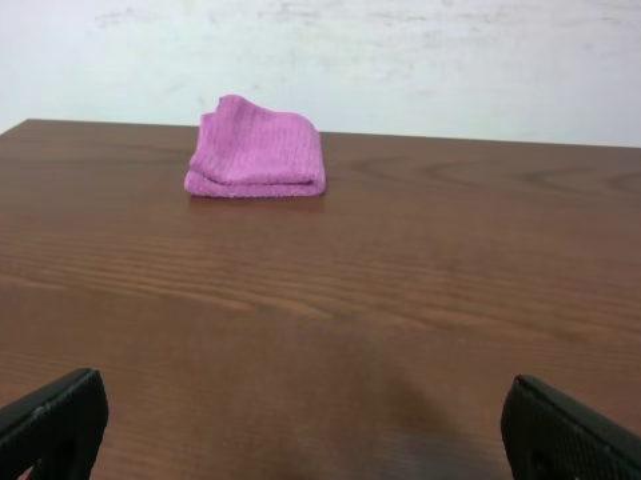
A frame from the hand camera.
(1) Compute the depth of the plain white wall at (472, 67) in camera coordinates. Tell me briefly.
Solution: Roughly 58.5 cm from the viewpoint.
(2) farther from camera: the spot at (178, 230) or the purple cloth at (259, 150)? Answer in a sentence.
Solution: That's the purple cloth at (259, 150).
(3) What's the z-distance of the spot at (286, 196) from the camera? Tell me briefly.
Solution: About 47.1 cm.
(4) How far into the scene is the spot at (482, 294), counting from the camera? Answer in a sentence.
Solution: I'd say 35.2 cm.
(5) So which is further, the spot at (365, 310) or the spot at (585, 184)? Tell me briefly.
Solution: Probably the spot at (585, 184).
